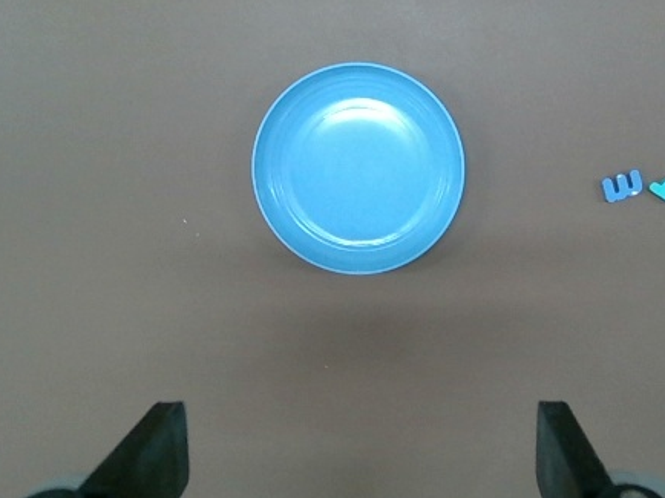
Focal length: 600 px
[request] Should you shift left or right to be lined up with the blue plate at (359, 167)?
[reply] Hmm, left.
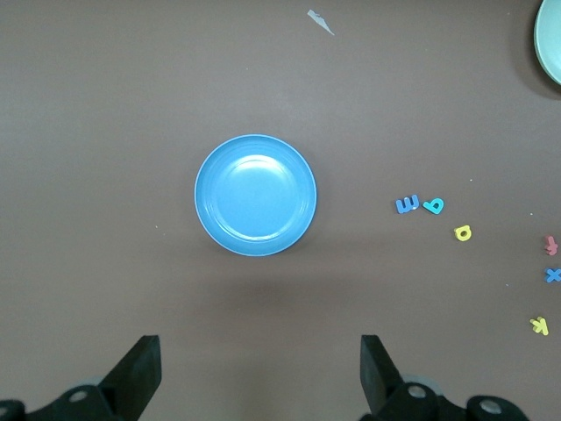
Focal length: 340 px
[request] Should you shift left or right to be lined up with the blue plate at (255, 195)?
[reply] Hmm, left.
